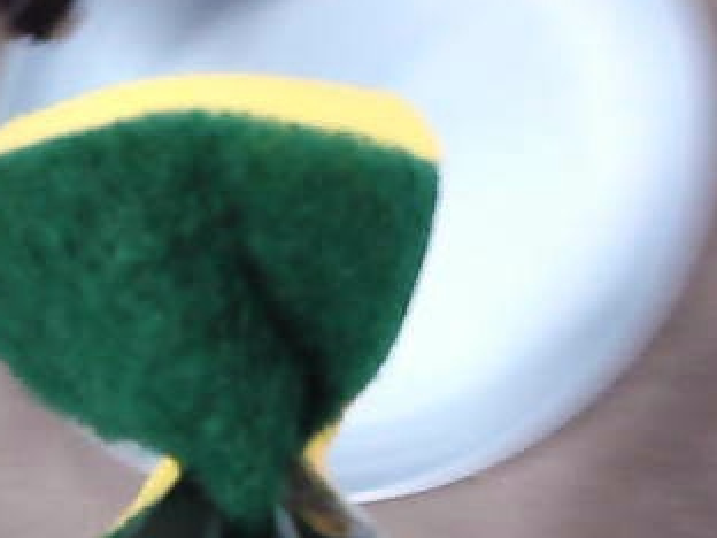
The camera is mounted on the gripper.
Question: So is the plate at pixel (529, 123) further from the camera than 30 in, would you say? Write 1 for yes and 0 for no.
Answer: 0

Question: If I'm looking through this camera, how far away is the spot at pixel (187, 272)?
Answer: approx. 4.0 in

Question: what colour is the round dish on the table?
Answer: it's white, with a slightly bluish tint.

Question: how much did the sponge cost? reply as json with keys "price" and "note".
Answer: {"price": null, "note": "can't tell the price from the photo"}

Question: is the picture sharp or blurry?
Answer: it's fairly blurry overall, with soft edges and not much fine detail.

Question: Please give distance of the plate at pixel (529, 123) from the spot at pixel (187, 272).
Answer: approx. 8.8 in

